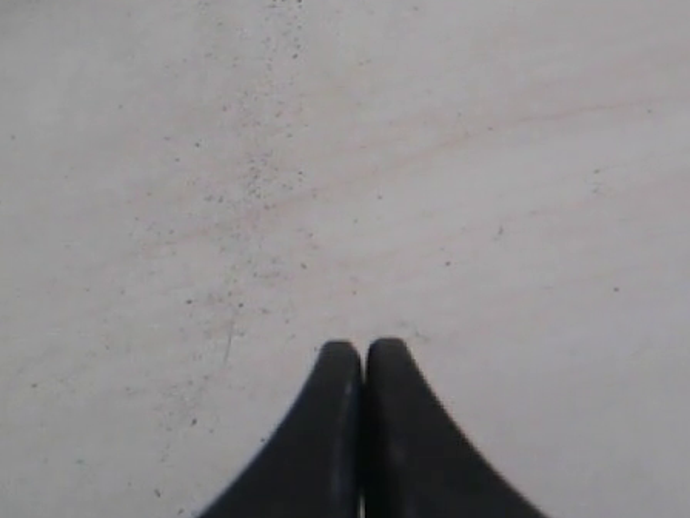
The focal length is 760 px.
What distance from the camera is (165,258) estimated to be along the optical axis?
0.206 metres

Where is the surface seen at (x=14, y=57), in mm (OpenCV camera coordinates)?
(-100, -61, 231)

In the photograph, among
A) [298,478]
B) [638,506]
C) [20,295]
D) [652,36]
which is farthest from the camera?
[20,295]

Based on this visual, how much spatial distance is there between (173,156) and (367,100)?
57 millimetres

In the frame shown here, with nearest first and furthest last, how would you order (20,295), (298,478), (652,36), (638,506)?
(298,478) < (638,506) < (652,36) < (20,295)

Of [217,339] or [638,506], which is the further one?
[217,339]

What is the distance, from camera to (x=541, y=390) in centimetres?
17.9

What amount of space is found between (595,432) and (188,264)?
0.358 ft

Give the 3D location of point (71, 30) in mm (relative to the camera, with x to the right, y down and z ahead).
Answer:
(-83, -70, 229)

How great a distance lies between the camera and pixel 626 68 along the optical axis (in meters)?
0.191

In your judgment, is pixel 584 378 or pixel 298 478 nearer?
pixel 298 478

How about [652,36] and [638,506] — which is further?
[652,36]

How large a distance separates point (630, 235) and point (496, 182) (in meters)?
0.034

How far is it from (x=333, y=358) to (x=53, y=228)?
0.442ft

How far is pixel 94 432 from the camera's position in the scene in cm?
20.0

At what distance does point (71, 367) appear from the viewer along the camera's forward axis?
0.672 feet

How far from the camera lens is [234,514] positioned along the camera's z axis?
7.4cm

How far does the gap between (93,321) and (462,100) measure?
114mm

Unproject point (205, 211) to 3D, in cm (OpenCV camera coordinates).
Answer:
(-3.8, -1.3, 20.7)

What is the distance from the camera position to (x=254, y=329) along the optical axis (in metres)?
0.197

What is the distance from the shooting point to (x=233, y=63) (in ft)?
0.706

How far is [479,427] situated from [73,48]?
0.160m

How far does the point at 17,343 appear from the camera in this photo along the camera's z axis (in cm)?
21.0
